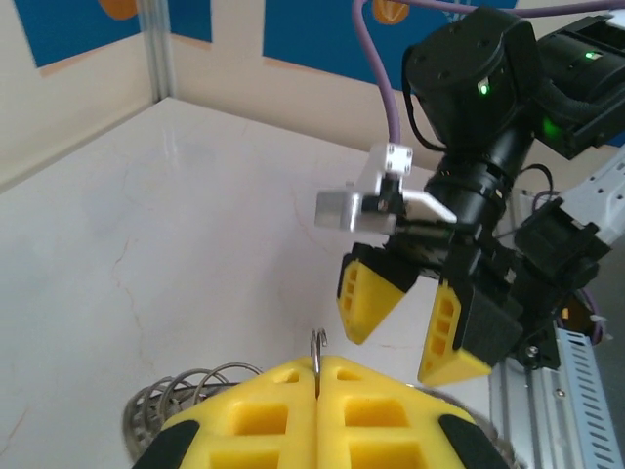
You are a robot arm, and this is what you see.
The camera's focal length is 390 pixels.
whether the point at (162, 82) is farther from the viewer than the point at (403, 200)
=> Yes.
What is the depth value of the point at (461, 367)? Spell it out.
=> Nine inches.
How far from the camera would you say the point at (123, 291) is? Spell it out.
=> Eighteen inches.
